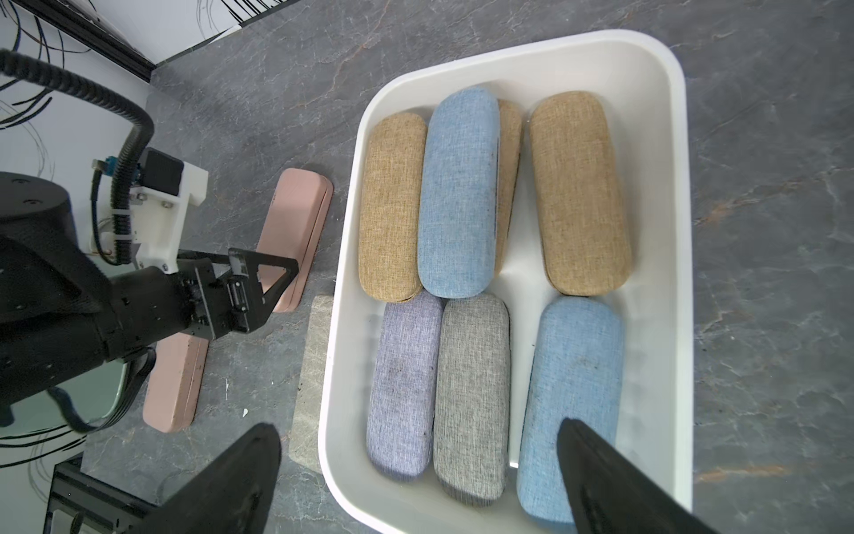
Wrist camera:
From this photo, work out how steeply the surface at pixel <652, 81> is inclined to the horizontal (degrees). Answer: 78 degrees
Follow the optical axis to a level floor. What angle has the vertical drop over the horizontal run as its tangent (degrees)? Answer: 67 degrees
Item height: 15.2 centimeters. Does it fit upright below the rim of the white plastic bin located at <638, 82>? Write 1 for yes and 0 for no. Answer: 0
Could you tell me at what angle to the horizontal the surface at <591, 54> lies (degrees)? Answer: 81 degrees
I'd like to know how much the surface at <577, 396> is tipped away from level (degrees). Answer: 13 degrees
